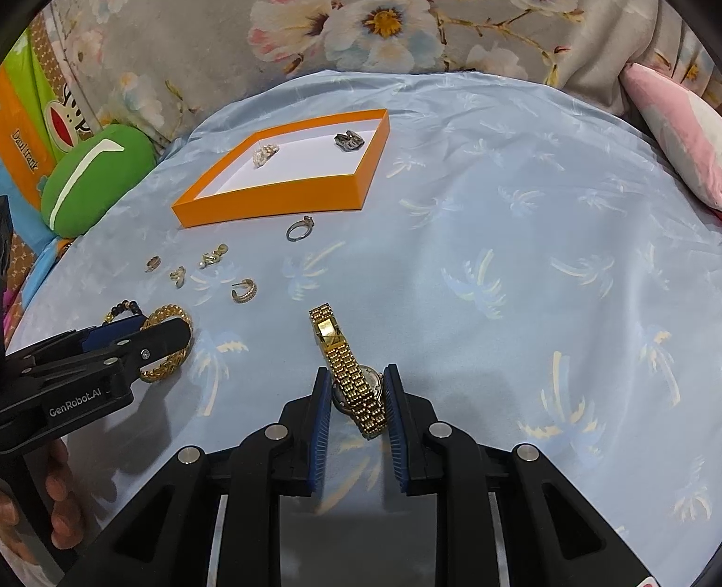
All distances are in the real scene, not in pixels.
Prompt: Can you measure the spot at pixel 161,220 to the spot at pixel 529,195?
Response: Around 16.7 inches

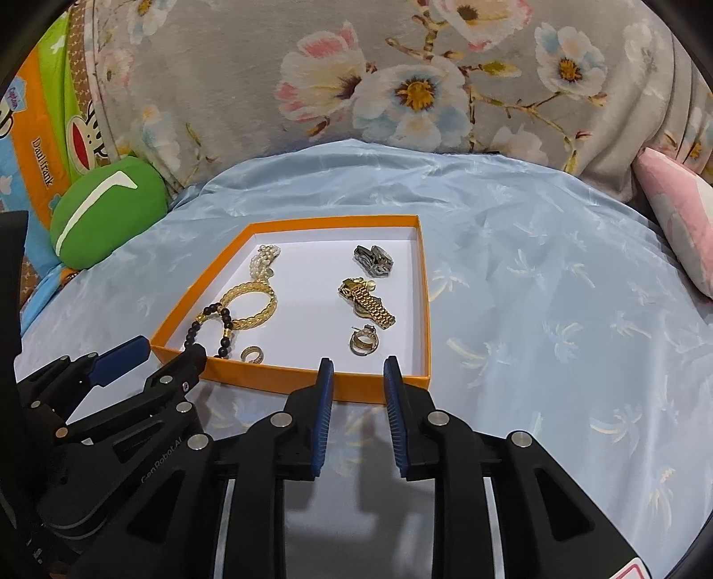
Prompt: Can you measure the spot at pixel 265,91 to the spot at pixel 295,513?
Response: Around 23.5 inches

